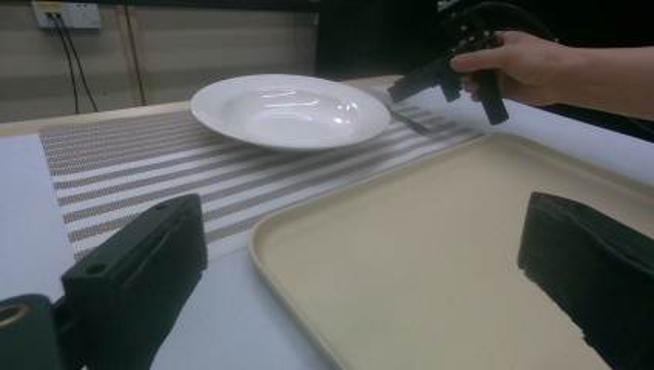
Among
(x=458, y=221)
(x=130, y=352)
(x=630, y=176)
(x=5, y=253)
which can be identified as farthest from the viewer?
(x=630, y=176)

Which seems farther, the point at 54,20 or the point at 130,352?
the point at 54,20

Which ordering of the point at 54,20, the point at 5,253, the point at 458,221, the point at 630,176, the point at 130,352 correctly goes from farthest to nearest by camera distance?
the point at 54,20 > the point at 630,176 > the point at 458,221 > the point at 5,253 > the point at 130,352

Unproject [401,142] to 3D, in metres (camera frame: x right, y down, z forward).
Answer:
(0.088, -0.051, 0.397)

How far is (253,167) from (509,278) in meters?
0.227

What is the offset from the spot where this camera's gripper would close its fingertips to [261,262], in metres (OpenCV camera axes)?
(-0.049, 0.039, 0.085)

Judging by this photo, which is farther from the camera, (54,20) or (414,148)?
(54,20)

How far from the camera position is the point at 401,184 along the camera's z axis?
0.311 meters

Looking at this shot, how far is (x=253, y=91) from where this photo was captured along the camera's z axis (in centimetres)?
41.6

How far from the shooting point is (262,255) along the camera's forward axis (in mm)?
218

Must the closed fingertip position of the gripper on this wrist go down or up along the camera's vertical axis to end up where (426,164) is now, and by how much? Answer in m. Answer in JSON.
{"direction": "up", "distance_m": 0.029}

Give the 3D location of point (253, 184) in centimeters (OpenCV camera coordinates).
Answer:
(-6.4, -0.1, 29.0)

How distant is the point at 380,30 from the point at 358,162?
44.80 inches

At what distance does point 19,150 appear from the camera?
0.299 metres

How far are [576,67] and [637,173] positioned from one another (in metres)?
0.158

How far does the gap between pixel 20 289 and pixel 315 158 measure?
0.239 meters

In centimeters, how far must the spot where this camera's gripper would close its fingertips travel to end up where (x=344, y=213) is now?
15.3

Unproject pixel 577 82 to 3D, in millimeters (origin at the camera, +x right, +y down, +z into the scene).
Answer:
(264, -109, 350)

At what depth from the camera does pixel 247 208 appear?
0.858ft

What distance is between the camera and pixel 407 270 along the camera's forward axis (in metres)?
0.222

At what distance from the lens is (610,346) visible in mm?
66

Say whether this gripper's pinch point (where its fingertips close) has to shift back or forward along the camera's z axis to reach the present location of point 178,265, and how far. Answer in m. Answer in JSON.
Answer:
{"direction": "back", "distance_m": 0.036}

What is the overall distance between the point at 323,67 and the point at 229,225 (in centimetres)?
146.2

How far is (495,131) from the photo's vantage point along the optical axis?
1.374 ft

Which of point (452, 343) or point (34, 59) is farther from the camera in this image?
point (34, 59)

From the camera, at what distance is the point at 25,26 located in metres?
1.051

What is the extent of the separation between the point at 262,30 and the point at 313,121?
134.4cm
